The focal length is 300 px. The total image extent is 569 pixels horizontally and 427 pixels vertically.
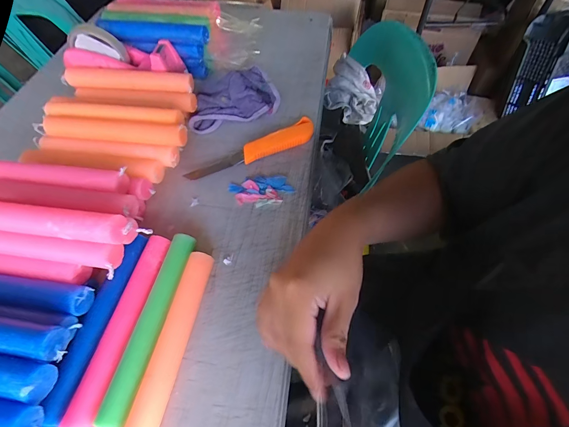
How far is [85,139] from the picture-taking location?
406 mm

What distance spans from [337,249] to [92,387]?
0.260 metres

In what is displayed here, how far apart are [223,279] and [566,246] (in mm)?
300

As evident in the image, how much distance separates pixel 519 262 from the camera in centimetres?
20.6

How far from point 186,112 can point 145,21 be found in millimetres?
171

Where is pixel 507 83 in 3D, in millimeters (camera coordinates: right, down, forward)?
(1070, -627, 1422)

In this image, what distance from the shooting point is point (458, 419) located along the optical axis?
0.261 meters

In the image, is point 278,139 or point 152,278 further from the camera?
point 278,139

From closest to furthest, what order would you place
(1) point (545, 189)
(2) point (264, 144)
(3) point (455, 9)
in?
1. (1) point (545, 189)
2. (2) point (264, 144)
3. (3) point (455, 9)

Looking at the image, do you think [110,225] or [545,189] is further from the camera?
[110,225]

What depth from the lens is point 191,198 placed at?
1.343 ft

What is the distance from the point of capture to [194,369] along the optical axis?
0.298 metres

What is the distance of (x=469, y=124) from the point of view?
1.310 meters

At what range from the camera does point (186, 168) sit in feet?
1.443

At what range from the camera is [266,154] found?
44.1 centimetres

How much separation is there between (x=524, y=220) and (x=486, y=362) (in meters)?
0.113

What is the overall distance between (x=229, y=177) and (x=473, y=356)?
343 mm

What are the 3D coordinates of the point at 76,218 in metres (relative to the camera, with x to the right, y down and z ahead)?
(-0.196, 0.005, 0.279)

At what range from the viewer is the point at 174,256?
0.338 meters

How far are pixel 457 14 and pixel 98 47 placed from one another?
155.9 cm

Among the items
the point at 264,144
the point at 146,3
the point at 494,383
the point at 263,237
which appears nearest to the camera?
the point at 494,383

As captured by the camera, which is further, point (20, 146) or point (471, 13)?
point (471, 13)

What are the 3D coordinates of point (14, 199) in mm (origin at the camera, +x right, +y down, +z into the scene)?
(-310, -17, 340)
